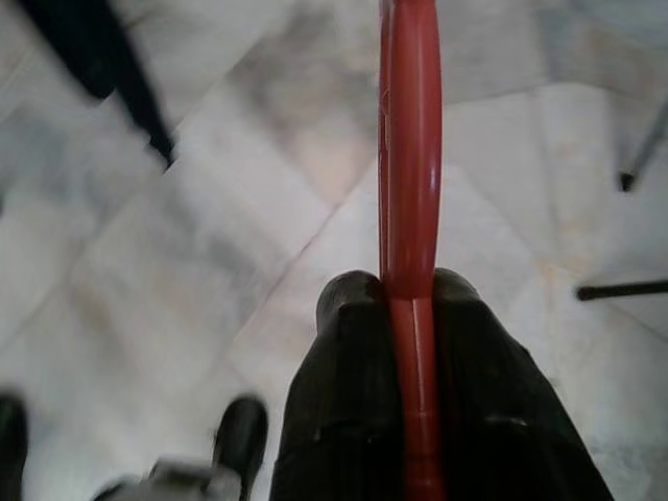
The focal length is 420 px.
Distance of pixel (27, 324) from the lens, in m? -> 0.633
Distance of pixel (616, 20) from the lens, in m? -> 0.861
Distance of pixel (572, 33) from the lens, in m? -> 0.849
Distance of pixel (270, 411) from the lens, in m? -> 0.623
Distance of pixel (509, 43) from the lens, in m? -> 0.837
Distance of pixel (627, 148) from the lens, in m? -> 0.803
